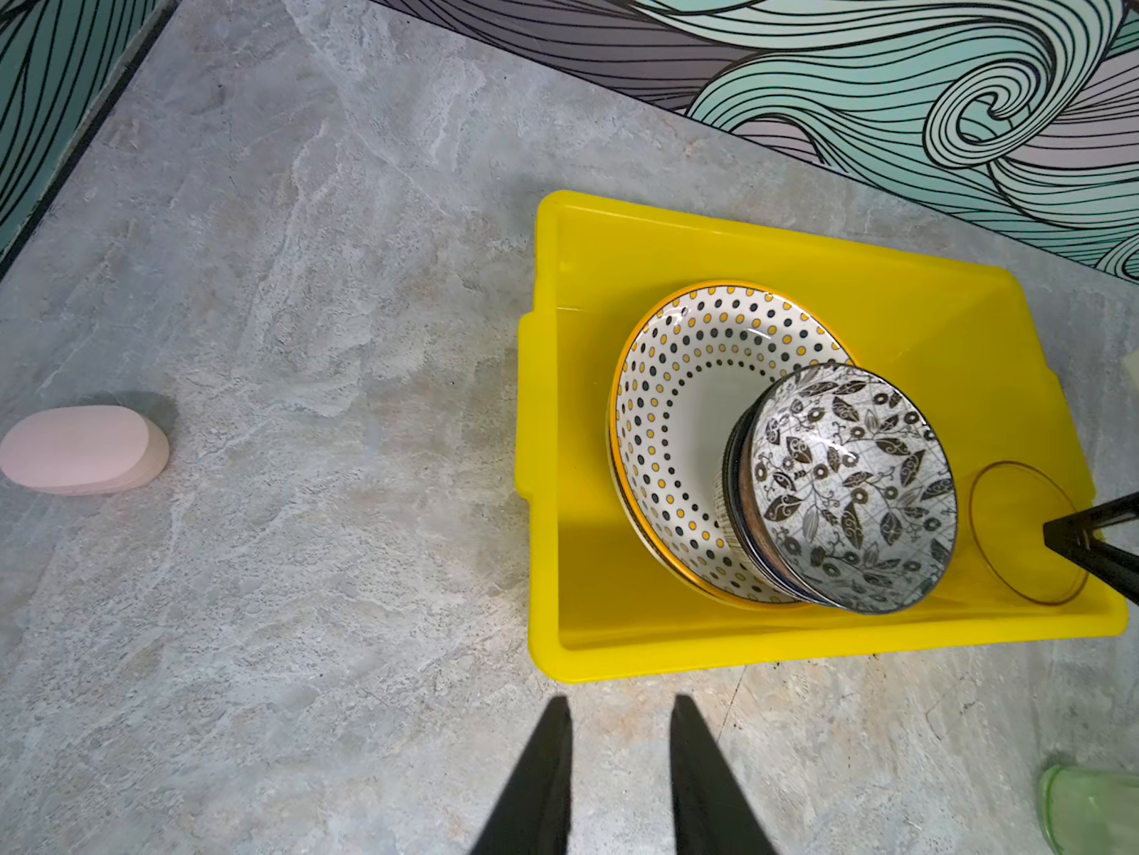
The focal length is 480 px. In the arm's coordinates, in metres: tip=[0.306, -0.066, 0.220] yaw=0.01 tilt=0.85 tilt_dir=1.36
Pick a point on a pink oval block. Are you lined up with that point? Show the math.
Pink oval block: at (82, 449)
Where the gripper would land, going straight down: (546, 671)
Error right in the image ~ -0.230 m
Error up in the image ~ 0.097 m
Image right, in the arm's axes = (cos(yaw), sin(yaw)) = (cos(0.01), sin(0.01)) = (1.000, 0.010)
Image up, in the arm's axes = (-sin(yaw), cos(yaw)) = (-0.010, 1.000)
Move = error right * image right + error up * image up = -0.230 * (1.000, 0.010) + 0.097 * (-0.010, 1.000) = (-0.231, 0.095) m
Target = tip + move = (0.306, -0.066) + (-0.231, 0.095) = (0.075, 0.029) m
Length of the move = sqrt((-0.231)**2 + 0.095**2) = 0.250 m
Lined up (within 0.02 m)? 0.250 >= 0.02, so no
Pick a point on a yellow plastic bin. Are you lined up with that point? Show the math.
Yellow plastic bin: at (686, 652)
Where the gripper would land, going straight down: (546, 671)
Error right in the image ~ 0.062 m
Error up in the image ~ 0.006 m
Image right, in the arm's axes = (cos(yaw), sin(yaw)) = (cos(0.01), sin(0.01)) = (1.000, 0.010)
Image up, in the arm's axes = (-sin(yaw), cos(yaw)) = (-0.010, 1.000)
Move = error right * image right + error up * image up = 0.062 * (1.000, 0.010) + 0.006 * (-0.010, 1.000) = (0.062, 0.007) m
Target = tip + move = (0.306, -0.066) + (0.062, 0.007) = (0.368, -0.059) m
Length of the move = sqrt(0.062**2 + 0.007**2) = 0.062 m
Lined up (within 0.02 m)? 0.062 >= 0.02, so no
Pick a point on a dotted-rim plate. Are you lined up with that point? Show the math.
Dotted-rim plate: at (678, 386)
Where the gripper would land, going straight down: (546, 671)
Error right in the image ~ 0.090 m
Error up in the image ~ 0.161 m
Image right, in the arm's axes = (cos(yaw), sin(yaw)) = (cos(0.01), sin(0.01)) = (1.000, 0.010)
Image up, in the arm's axes = (-sin(yaw), cos(yaw)) = (-0.010, 1.000)
Move = error right * image right + error up * image up = 0.090 * (1.000, 0.010) + 0.161 * (-0.010, 1.000) = (0.088, 0.162) m
Target = tip + move = (0.306, -0.066) + (0.088, 0.162) = (0.394, 0.096) m
Length of the move = sqrt(0.088**2 + 0.162**2) = 0.184 m
Lined up (within 0.02 m)? 0.184 >= 0.02, so no
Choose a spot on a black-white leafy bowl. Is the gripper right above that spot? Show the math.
Black-white leafy bowl: at (853, 486)
Where the gripper would land, going straight down: (546, 671)
Error right in the image ~ 0.176 m
Error up in the image ~ 0.088 m
Image right, in the arm's axes = (cos(yaw), sin(yaw)) = (cos(0.01), sin(0.01)) = (1.000, 0.010)
Image up, in the arm's axes = (-sin(yaw), cos(yaw)) = (-0.010, 1.000)
Move = error right * image right + error up * image up = 0.176 * (1.000, 0.010) + 0.088 * (-0.010, 1.000) = (0.175, 0.090) m
Target = tip + move = (0.306, -0.066) + (0.175, 0.090) = (0.481, 0.024) m
Length of the move = sqrt(0.175**2 + 0.090**2) = 0.197 m
Lined up (within 0.02 m)? 0.197 >= 0.02, so no
